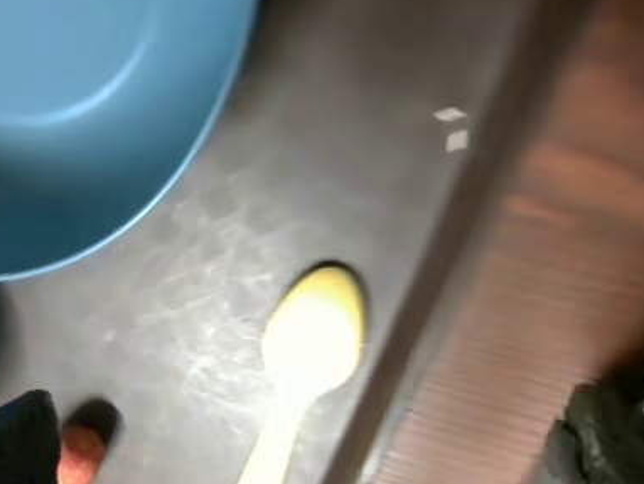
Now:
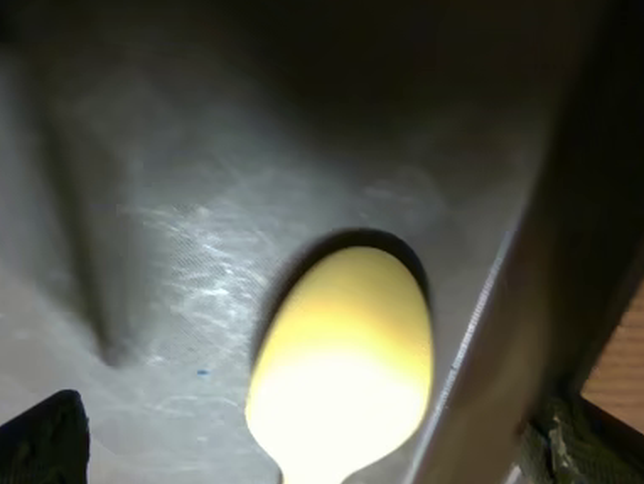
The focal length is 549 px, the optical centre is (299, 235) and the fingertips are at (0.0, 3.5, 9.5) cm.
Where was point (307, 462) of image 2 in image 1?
[292, 386]
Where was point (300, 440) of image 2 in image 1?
[290, 370]
